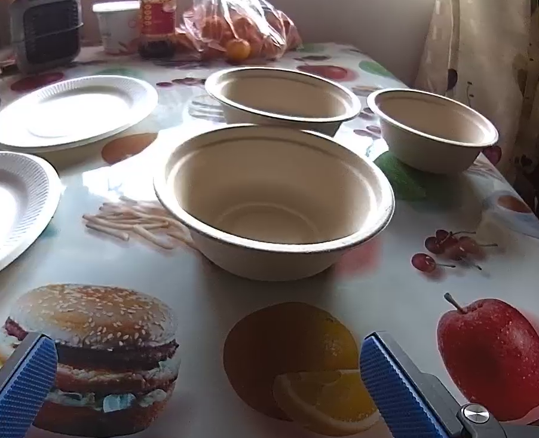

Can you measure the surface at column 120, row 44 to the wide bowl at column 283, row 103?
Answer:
379 mm
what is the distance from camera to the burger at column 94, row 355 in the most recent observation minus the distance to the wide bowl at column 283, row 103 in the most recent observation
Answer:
-206 mm
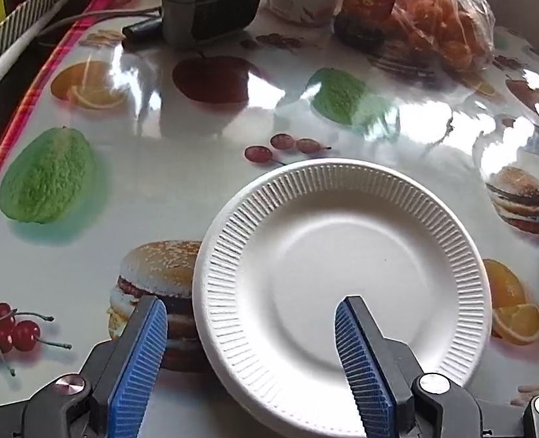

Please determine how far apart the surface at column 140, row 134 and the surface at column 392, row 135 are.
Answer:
218 mm
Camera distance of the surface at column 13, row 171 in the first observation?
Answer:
238 mm
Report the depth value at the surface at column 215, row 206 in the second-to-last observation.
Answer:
232 mm
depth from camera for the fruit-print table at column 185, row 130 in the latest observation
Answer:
308 mm
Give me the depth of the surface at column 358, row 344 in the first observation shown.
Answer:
173 mm
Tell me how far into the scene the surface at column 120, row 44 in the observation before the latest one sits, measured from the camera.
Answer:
547 mm
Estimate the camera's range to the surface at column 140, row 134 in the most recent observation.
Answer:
298 mm
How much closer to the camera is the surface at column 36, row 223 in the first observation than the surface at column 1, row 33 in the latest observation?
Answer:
142 mm
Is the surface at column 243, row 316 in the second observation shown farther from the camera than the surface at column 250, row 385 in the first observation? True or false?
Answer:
true
